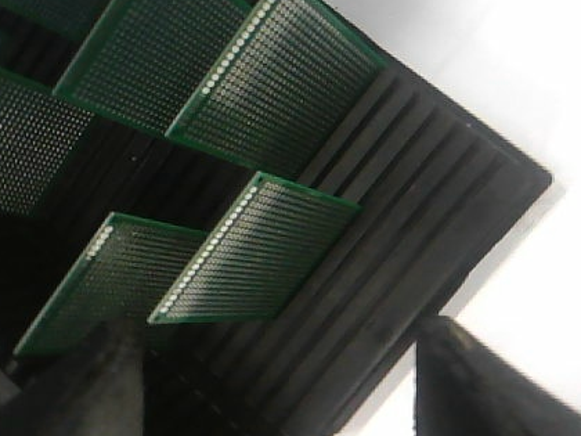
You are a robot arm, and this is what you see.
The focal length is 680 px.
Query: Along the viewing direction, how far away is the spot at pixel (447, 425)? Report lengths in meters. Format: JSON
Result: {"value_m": 0.10}
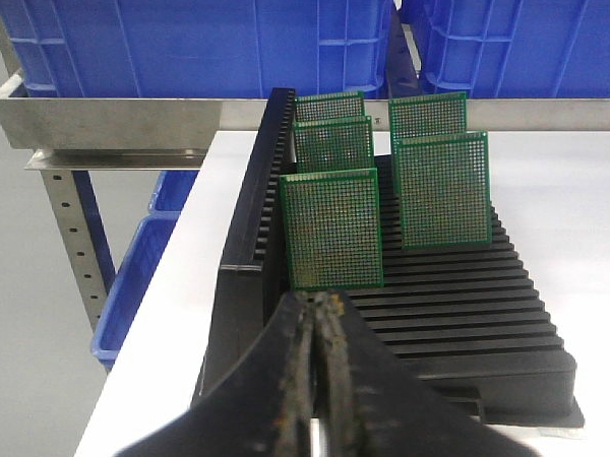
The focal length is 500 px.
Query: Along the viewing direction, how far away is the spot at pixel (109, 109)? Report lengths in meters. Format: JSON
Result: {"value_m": 0.57}
